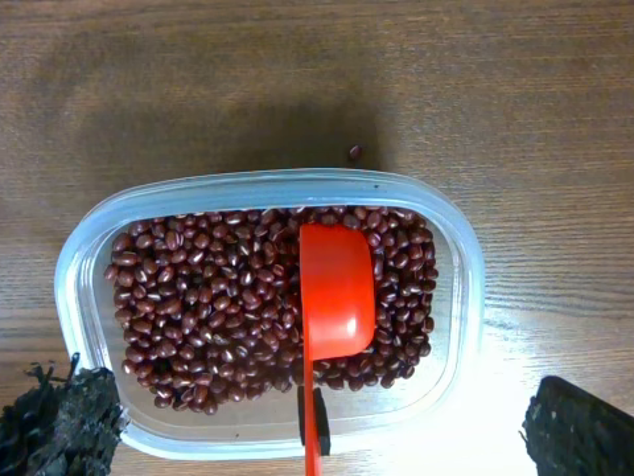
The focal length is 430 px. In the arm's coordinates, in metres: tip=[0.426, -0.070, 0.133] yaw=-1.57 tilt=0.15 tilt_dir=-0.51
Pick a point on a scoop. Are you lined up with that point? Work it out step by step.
Scoop: pixel (336, 262)
Spot straight below the gripper: (316, 267)
Error right in the picture ≈ 0.008 m
Error up in the picture ≈ 0.001 m
Picture right, in the arm's axes = (cos(yaw), sin(yaw)) = (cos(-1.57), sin(-1.57)) = (0.001, -1.000)
Picture up, in the arm's axes = (-sin(yaw), cos(yaw)) = (1.000, 0.001)
Move = error right × picture right + error up × picture up = 0.008 × (0.001, -1.000) + 0.001 × (1.000, 0.001) = (0.001, -0.008) m
Target = tip + move = (0.426, -0.070) + (0.001, -0.008) = (0.427, -0.078) m
Length of the move = √(0.001² + (-0.008)²) = 0.008 m
Lined up (within 0.02 m)? 0.008 < 0.02, so yes
